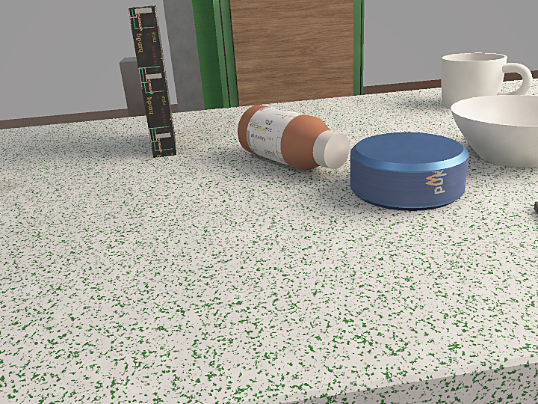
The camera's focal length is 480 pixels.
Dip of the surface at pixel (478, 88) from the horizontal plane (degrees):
85°
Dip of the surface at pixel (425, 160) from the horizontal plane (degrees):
2°
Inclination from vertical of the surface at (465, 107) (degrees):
23°
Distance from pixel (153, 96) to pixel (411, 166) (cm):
26 cm
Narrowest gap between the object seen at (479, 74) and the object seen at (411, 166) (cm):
22 cm
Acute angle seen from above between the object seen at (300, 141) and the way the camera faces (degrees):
37°
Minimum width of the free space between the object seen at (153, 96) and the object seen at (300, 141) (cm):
7 cm
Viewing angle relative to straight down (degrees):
66°
